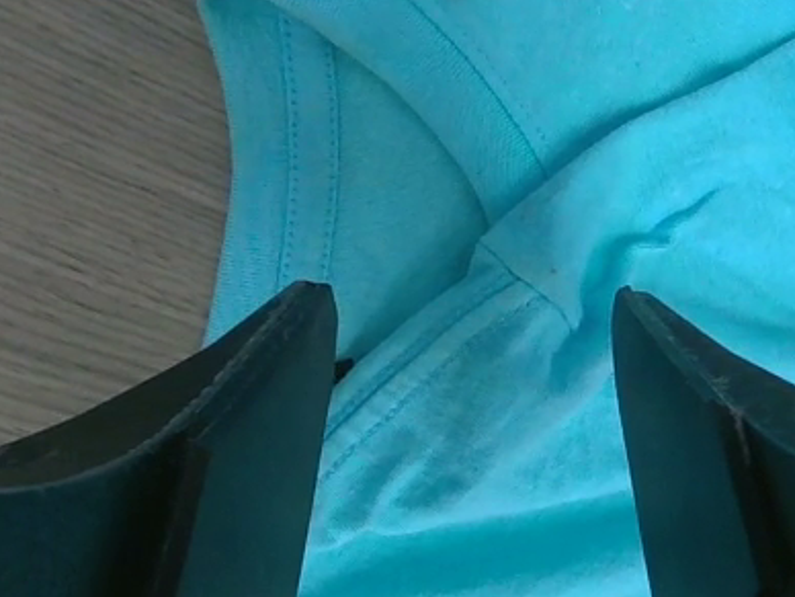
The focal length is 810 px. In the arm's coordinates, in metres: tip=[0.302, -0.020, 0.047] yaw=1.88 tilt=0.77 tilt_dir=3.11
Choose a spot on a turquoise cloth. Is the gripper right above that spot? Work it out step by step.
Turquoise cloth: pixel (740, 17)
Spot straight below the gripper: (431, 269)
Gap right in the picture ~ 0.076 m
Gap up in the picture ~ 0.055 m
Picture right, in the arm's axes = (cos(yaw), sin(yaw)) = (cos(1.88), sin(1.88)) = (-0.304, 0.953)
Picture up, in the arm's axes = (-sin(yaw), cos(yaw)) = (-0.953, -0.304)
Move = gap right * picture right + gap up * picture up = 0.076 * (-0.304, 0.953) + 0.055 * (-0.953, -0.304) = (-0.076, 0.056) m
Goal = tip + move = (0.302, -0.020) + (-0.076, 0.056) = (0.226, 0.036) m
Length of the move = sqrt((-0.076)**2 + 0.056**2) = 0.094 m
Lined up (within 0.02 m)? 0.094 >= 0.02, so no
